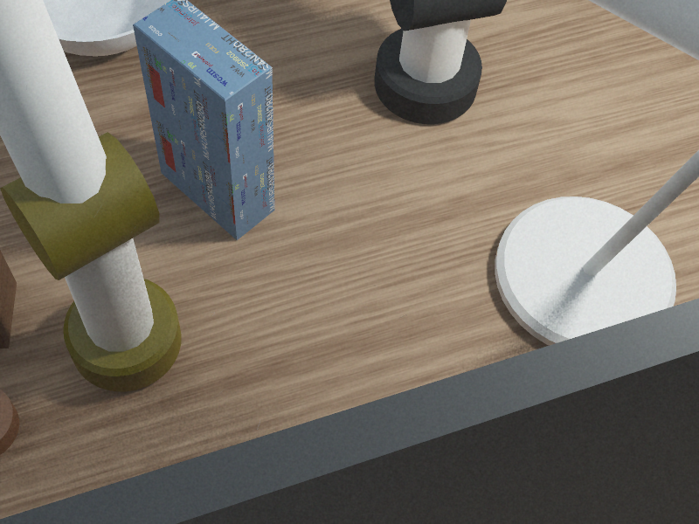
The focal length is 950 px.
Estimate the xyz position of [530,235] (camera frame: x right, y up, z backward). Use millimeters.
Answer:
(143, 21, -747)

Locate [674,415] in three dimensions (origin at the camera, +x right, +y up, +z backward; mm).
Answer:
(150, -71, -436)

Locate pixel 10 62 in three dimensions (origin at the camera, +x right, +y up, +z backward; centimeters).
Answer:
(-16.1, 9.5, -45.0)

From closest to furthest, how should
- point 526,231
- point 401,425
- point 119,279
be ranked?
point 401,425 → point 119,279 → point 526,231

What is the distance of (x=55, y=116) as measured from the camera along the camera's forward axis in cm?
47.8

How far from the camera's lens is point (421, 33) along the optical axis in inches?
29.73

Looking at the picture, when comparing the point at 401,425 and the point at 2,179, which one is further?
the point at 2,179

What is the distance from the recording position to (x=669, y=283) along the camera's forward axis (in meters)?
0.732

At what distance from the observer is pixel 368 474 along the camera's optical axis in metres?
0.344

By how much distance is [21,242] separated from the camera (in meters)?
0.738

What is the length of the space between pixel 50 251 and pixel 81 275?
0.190ft

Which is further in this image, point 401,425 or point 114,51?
point 114,51

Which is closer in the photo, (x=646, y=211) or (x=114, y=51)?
(x=646, y=211)

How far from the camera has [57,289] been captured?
71.9 cm

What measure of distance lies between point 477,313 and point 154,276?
25.1 cm

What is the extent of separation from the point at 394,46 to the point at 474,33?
0.334ft

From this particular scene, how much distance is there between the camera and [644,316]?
1.195 feet

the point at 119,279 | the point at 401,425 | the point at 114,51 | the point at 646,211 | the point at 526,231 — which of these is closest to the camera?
the point at 401,425

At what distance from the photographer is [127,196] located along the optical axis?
20.68 inches

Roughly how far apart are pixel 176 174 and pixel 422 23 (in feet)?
0.742

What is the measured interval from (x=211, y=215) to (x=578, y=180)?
30.9 centimetres

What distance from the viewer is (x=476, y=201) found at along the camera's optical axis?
2.569ft

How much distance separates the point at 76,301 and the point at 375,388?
0.221 metres
